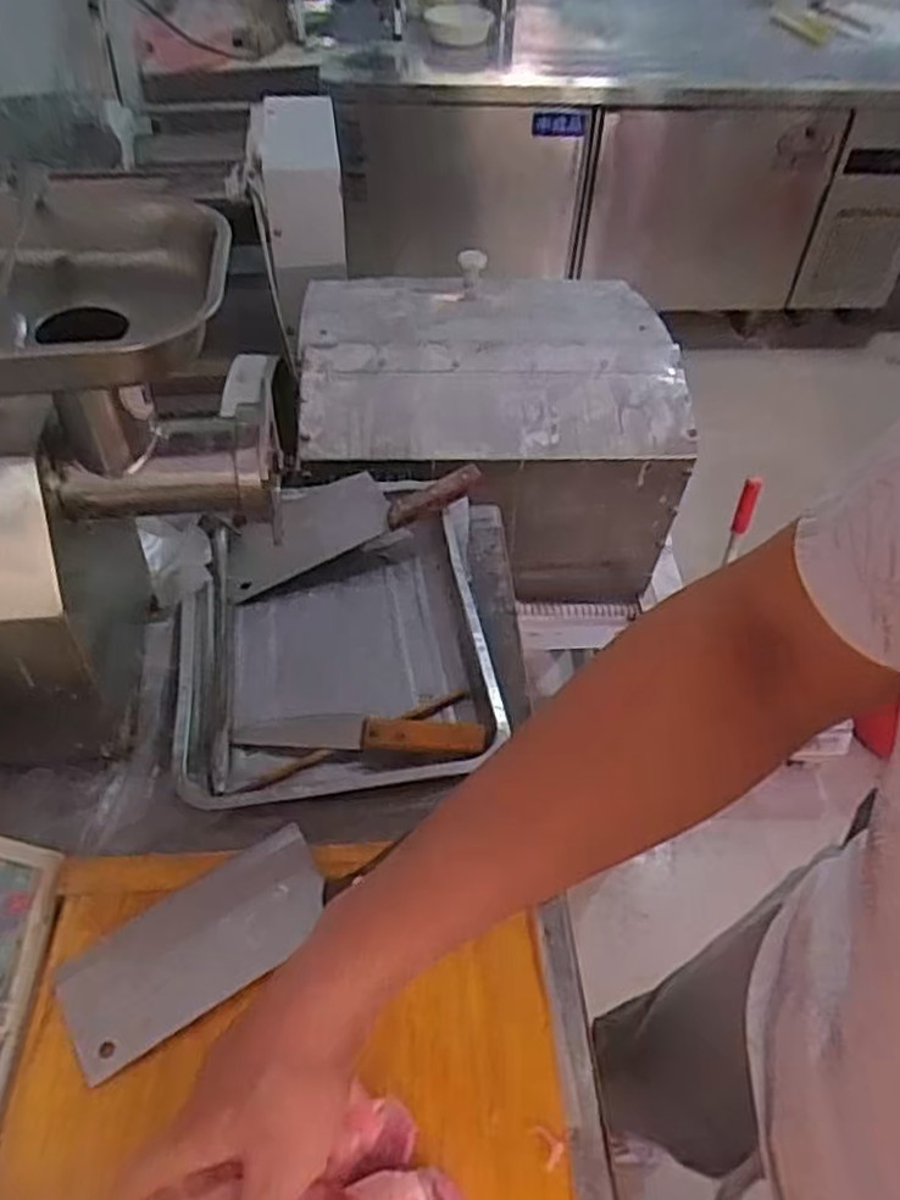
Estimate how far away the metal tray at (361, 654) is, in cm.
83.8
